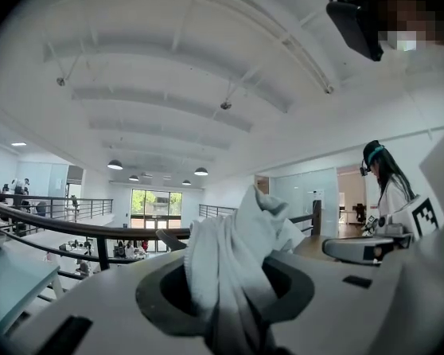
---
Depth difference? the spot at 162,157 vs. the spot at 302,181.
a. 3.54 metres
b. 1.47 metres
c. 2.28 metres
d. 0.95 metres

b

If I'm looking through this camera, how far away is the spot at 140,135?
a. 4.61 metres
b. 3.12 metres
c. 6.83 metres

a

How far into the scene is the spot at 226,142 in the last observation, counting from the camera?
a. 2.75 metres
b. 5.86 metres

b

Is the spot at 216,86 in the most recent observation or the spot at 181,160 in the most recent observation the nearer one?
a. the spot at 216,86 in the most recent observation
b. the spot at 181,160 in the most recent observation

a

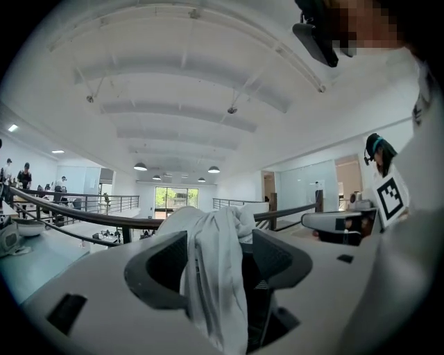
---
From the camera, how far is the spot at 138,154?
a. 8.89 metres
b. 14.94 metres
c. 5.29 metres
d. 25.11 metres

c

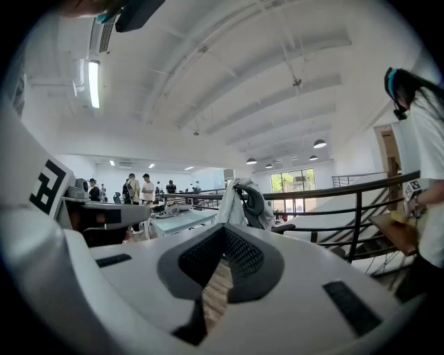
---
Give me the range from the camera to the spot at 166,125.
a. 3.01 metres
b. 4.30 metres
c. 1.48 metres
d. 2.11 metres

b

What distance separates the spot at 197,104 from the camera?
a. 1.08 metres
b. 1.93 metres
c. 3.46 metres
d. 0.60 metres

c

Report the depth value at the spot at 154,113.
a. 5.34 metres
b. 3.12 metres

b

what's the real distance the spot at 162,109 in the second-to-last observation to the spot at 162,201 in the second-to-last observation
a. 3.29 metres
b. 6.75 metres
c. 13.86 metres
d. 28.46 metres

b

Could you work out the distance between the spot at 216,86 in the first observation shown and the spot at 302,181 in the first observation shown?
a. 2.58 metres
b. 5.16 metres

b

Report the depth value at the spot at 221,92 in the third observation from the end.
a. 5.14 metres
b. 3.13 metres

b

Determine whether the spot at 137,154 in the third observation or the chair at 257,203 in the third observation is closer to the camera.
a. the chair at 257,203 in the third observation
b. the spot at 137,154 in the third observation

a

